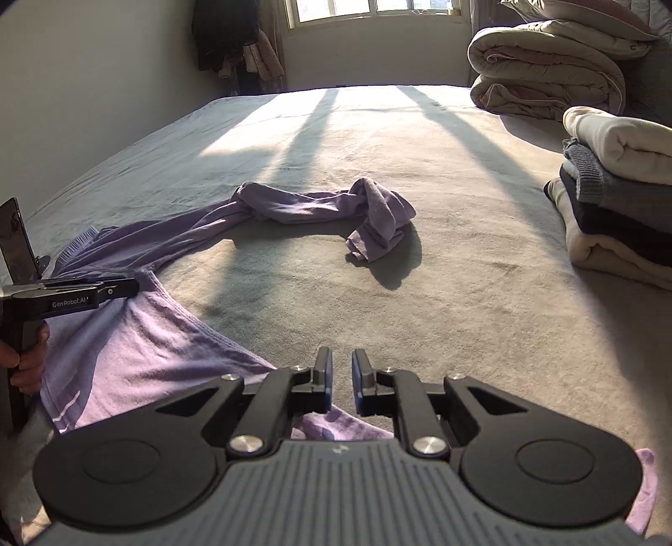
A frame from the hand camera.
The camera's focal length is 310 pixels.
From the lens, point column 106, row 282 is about 0.25 metres away.
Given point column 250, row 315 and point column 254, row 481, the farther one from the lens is point column 250, row 315.
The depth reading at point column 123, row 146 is 1.54 metres.
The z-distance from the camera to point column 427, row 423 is 0.06 metres.
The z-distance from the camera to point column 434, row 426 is 0.06 metres.
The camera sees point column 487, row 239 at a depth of 0.28 metres.
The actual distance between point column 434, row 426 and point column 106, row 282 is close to 0.31 metres.
